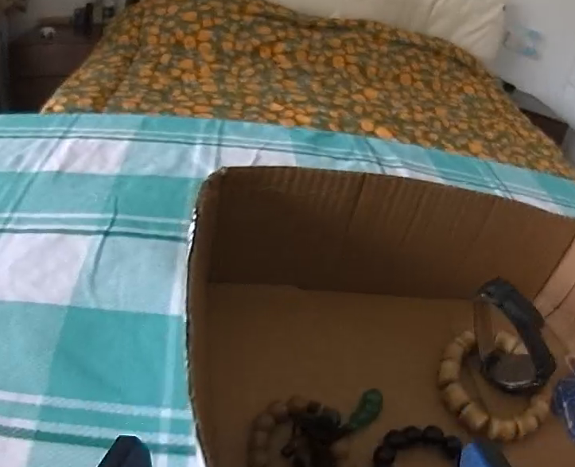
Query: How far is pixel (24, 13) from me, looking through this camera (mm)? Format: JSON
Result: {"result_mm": 1917}
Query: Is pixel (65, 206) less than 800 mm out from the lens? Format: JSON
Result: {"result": true}
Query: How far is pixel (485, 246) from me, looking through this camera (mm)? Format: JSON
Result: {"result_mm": 338}
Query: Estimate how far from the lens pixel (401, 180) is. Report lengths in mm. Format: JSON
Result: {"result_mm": 298}
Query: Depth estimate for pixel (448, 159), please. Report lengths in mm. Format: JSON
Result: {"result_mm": 608}
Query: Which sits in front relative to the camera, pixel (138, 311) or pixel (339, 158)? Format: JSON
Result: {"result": "pixel (138, 311)"}
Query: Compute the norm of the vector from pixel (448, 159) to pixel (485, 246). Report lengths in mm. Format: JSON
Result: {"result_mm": 297}
